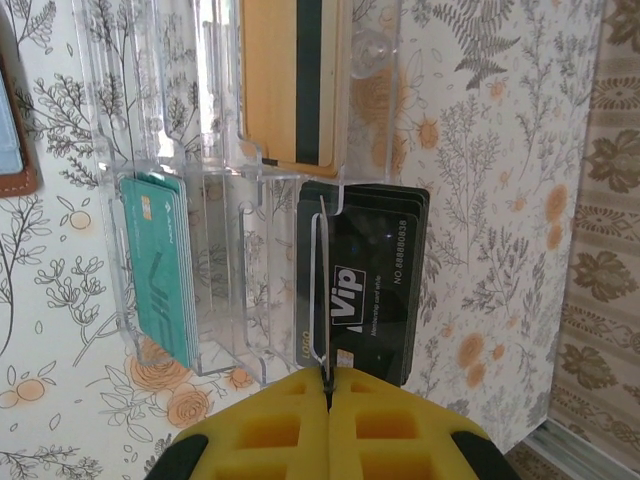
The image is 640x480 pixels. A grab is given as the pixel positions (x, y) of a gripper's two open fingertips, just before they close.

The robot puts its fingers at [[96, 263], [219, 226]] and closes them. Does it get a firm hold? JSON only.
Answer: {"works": true}

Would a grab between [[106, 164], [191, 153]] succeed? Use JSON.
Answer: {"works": false, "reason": "off_balance"}

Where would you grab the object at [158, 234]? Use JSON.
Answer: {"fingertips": [[124, 278], [202, 264]]}

